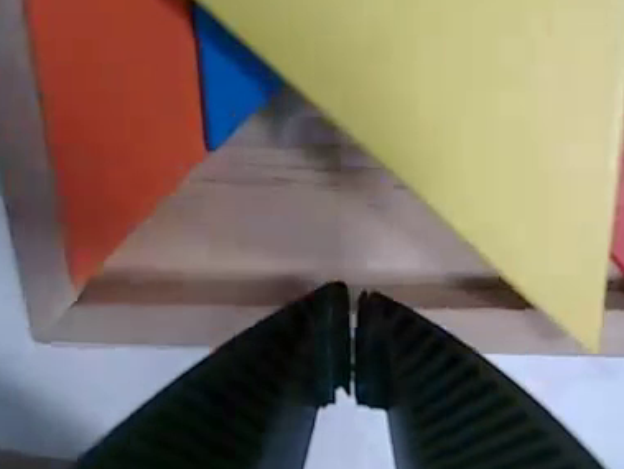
| the square wooden tray near column 15, row 130 depth estimate | 12.7 cm. |
| distance camera to the large yellow triangle near column 451, row 65 | 10.6 cm. |
| distance from camera to point column 86, row 53 | 11.8 cm. |
